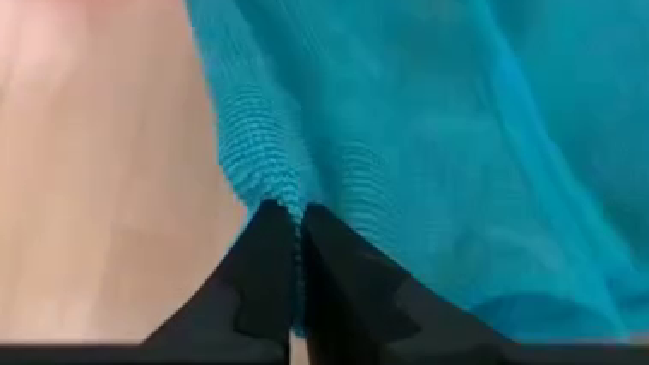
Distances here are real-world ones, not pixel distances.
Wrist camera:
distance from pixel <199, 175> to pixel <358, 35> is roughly 0.08 m
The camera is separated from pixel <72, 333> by 0.20 m.
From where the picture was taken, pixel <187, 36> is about 0.22 m away.
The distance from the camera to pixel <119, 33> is 0.24 m.
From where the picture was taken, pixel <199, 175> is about 0.20 m away.
